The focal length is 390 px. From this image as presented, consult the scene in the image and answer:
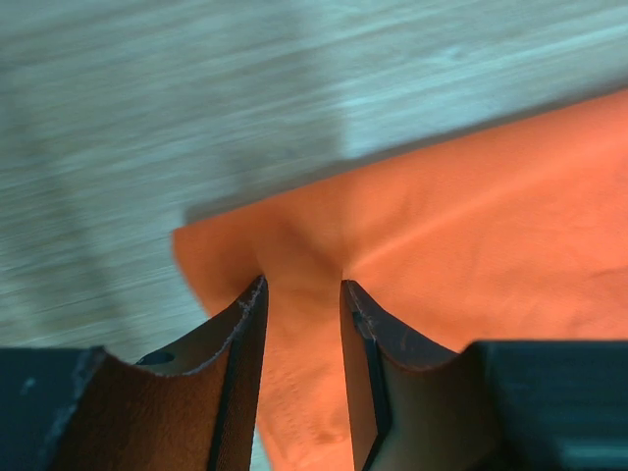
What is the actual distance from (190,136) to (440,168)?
91 millimetres

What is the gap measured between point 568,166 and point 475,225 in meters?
0.04

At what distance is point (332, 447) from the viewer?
0.621 feet

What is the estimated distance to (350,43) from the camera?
128 millimetres

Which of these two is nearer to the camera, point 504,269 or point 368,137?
point 368,137

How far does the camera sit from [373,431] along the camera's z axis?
7.9 centimetres

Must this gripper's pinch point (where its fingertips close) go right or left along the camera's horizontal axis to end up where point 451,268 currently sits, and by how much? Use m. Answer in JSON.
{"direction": "right", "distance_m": 0.060}

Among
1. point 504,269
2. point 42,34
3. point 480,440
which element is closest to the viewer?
point 480,440

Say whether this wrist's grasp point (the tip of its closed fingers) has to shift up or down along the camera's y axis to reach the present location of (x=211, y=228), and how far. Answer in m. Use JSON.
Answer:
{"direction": "up", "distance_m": 0.022}

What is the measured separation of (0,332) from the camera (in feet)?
0.52

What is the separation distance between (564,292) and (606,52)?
96mm

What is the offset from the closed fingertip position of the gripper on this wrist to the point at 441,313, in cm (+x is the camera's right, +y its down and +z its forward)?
(5.8, 1.5, 1.7)

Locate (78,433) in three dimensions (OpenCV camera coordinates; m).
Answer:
(-0.019, 0.016, 0.031)

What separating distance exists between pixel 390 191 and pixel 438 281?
0.04 m

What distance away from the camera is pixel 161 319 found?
16.1 centimetres

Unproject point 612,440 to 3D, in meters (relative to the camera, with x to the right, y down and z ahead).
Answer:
(0.023, 0.016, 0.030)

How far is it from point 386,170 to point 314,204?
2.9 centimetres

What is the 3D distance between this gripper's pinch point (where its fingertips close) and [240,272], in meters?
0.03

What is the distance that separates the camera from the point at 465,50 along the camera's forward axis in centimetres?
13.1

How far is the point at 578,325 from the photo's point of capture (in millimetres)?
175

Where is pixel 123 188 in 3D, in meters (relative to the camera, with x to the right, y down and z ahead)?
(-0.070, -0.018, 0.140)

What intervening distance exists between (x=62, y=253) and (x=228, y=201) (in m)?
0.07

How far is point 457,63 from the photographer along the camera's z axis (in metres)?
0.13

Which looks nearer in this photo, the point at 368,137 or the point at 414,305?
the point at 368,137

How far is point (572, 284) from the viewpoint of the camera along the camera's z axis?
167mm

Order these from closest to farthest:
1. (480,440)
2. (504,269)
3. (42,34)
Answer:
(480,440)
(42,34)
(504,269)

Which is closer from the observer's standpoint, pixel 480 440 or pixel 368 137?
pixel 480 440
